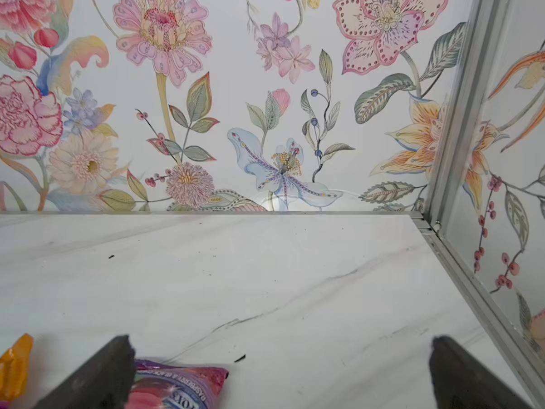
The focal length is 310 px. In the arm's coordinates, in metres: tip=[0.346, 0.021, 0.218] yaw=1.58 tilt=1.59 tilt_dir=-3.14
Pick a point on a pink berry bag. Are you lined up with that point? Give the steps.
Pink berry bag: pixel (179, 406)
Where the gripper would land if it went straight down: below the picture
Error right in the picture ≈ -0.076 m
Error up in the picture ≈ 0.085 m
Picture right, in the arm's axes = (cos(yaw), sin(yaw)) = (cos(1.58), sin(1.58)) = (-0.009, 1.000)
Picture up, in the arm's axes = (-sin(yaw), cos(yaw)) = (-1.000, -0.009)
Move = error right × picture right + error up × picture up = -0.076 × (-0.009, 1.000) + 0.085 × (-1.000, -0.009) = (-0.084, -0.077) m
Goal = tip + move = (0.346, 0.021) + (-0.084, -0.077) = (0.262, -0.056) m
Length of the move = √((-0.084)² + (-0.077)²) = 0.114 m
Lined up (within 0.02 m)? 0.114 ≥ 0.02, so no
